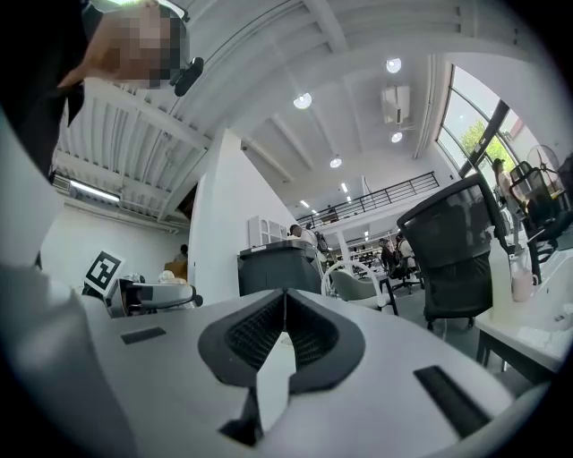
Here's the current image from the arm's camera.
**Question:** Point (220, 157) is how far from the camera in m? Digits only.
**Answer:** 1.08

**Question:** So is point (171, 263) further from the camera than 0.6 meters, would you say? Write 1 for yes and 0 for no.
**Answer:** 1

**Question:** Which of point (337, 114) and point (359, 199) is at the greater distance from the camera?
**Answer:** point (359, 199)

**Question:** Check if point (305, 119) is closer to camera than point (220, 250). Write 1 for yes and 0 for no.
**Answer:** 0

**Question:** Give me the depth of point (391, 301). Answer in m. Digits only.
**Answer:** 0.86

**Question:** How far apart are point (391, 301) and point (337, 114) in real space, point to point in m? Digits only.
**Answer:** 5.87

